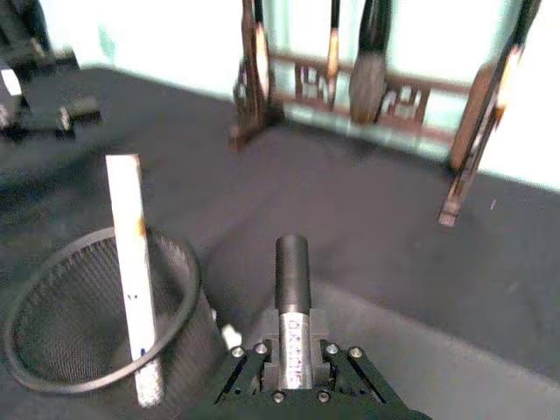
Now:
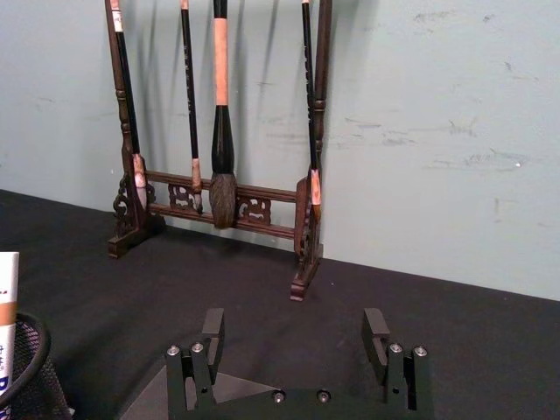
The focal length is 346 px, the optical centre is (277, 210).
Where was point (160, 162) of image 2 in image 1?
[281, 38]
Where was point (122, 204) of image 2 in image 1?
[242, 92]
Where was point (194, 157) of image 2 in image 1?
[333, 32]
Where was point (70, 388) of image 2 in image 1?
[208, 290]
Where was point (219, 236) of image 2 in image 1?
[344, 132]
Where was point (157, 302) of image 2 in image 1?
[283, 207]
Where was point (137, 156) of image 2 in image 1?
[261, 32]
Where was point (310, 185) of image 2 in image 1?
[500, 76]
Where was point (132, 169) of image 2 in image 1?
[254, 49]
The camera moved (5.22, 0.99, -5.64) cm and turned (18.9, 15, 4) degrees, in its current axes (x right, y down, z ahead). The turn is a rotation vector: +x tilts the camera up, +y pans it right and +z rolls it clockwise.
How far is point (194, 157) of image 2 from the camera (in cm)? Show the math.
In image 1: (333, 32)
Lens distortion: small
With the camera's turn undone = (333, 32) rotated by (-18.9, -15, -4) degrees = (233, 160)
Disparity in x = 233 - 194 = 39 px
Pixels from centre = 233 - 277 = -44 px
Depth = (focal length * move right - pixels from centre * move ahead) / disparity = (346 * 5.22 - (-44) * (-5.64)) / 39 = (1806.12 - 248.16) / 39 = 1557.96 / 39 = 39.9 cm
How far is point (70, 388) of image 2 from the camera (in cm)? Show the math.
In image 1: (208, 290)
Lens distortion: small
With the camera's turn undone = (208, 290) rotated by (-18.9, -15, -4) degrees = (97, 453)
Disparity in y = 453 - 388 = 65 px
Pixels from centre = 453 - 210 = 243 px
Depth = (focal length * move down - pixels from centre * move ahead) / disparity = (346 * 0.99 - 243 * (-5.64)) / 65 = (342.54 - (-1370.52)) / 65 = 1713.06 / 65 = 26.4 cm
